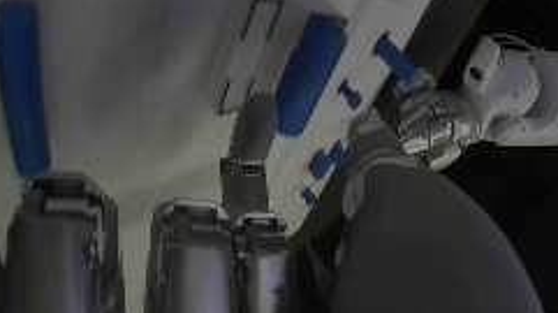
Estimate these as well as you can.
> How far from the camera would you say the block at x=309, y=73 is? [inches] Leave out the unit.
6
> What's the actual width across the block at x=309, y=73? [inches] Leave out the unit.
1
